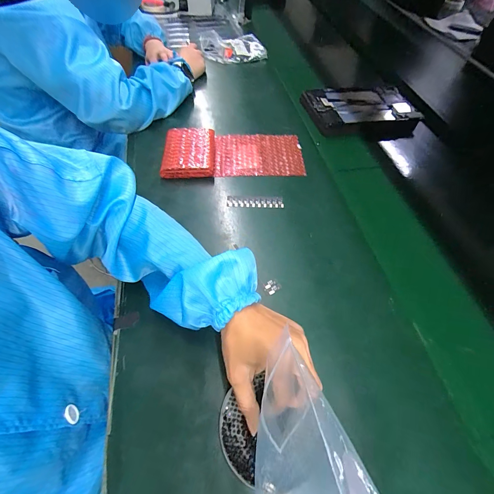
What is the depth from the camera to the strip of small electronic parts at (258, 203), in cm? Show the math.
Edges: (226, 201), (283, 203)
Physical size parallel to the image plane: about 10.1 cm
Apparent size = sqrt((283 - 226)^2 + (203 - 201)^2) = 57 px
Focal length: about 270 px
Depth = focal length * physical size / apparent size = 270 * 10.1 / 57 = 47.8 cm
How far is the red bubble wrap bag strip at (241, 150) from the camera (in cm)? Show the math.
Edges: (162, 154), (302, 154)
Physical size parallel to the image plane: about 27.0 cm
Apparent size = 302 - 162 = 140 px
Depth = focal length * physical size / apparent size = 270 * 27.0 / 140 = 52.1 cm
